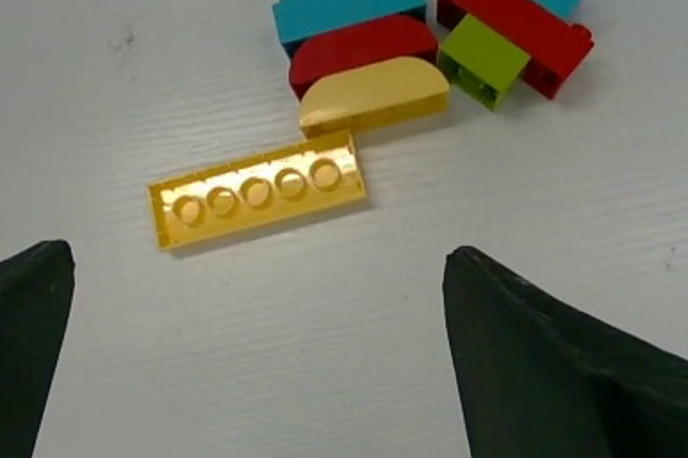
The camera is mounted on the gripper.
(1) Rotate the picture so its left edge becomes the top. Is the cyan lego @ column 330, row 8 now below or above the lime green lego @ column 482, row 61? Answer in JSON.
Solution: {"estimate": "above"}
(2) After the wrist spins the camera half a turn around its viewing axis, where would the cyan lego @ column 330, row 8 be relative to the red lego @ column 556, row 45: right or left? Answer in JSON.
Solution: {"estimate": "right"}
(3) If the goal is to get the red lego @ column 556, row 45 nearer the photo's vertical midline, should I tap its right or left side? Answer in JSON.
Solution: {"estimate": "right"}
